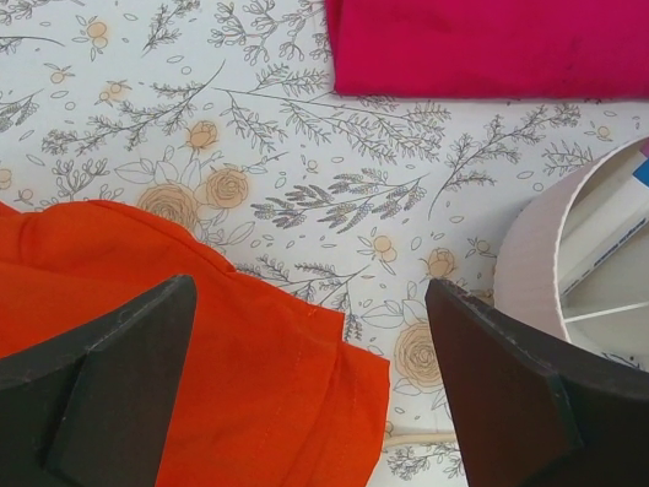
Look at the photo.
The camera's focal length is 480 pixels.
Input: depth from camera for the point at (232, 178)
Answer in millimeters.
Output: 304mm
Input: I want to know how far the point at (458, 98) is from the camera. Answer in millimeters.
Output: 320mm
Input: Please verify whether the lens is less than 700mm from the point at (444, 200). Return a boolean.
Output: true
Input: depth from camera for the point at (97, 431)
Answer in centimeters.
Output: 8.5cm
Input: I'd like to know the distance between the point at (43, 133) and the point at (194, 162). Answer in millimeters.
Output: 101mm
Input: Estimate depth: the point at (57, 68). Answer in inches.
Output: 12.3in
